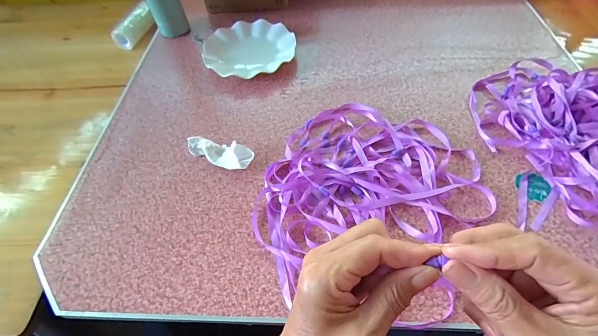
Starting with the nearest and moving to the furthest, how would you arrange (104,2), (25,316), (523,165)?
1. (25,316)
2. (523,165)
3. (104,2)

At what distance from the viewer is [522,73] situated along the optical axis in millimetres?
560

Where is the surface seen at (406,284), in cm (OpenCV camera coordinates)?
(6.7, 7.3, 19.5)

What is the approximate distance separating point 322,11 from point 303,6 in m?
0.047

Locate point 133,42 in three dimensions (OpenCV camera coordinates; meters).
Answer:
(-0.370, -0.280, 0.694)

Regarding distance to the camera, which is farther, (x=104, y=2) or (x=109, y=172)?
(x=104, y=2)

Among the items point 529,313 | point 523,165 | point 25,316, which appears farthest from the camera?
point 523,165

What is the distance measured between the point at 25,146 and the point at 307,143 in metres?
0.501

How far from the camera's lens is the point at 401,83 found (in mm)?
563

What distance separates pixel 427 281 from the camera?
195mm

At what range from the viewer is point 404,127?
49.3 centimetres

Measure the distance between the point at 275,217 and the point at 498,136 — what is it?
36.6 cm

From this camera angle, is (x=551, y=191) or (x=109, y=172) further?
(x=109, y=172)

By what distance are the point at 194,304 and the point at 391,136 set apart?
1.166 ft

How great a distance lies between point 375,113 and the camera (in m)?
0.501

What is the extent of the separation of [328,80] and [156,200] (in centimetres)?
35.9

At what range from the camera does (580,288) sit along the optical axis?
16.6cm

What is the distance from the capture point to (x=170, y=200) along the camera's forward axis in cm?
44.5

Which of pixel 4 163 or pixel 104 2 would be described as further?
pixel 104 2

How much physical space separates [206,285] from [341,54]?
48.8 centimetres

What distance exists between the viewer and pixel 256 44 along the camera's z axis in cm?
64.5

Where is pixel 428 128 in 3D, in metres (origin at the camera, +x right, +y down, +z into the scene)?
(0.206, -0.063, 0.495)

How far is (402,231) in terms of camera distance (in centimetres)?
39.8
